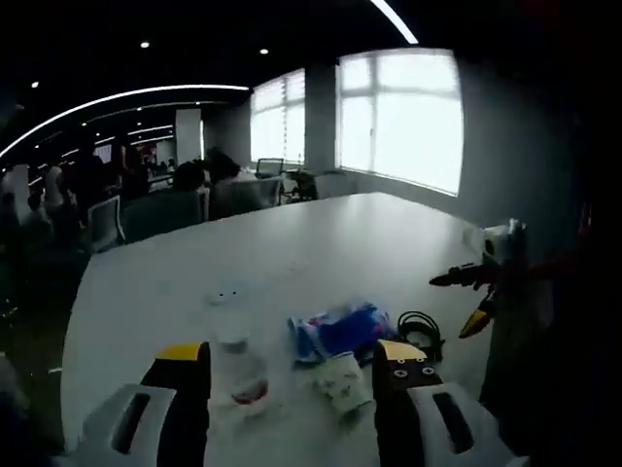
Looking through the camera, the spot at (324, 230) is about 78.8 cm away.
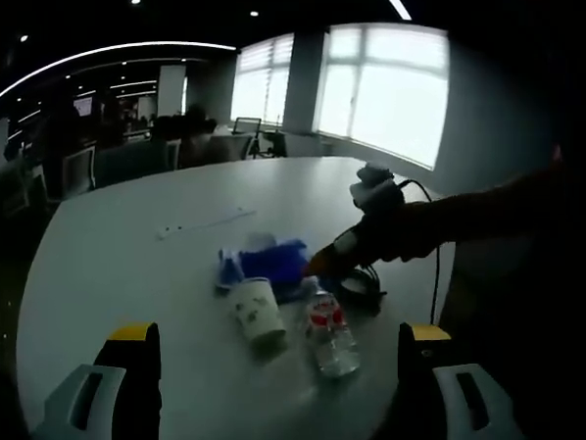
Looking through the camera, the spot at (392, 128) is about 207.0 cm away.
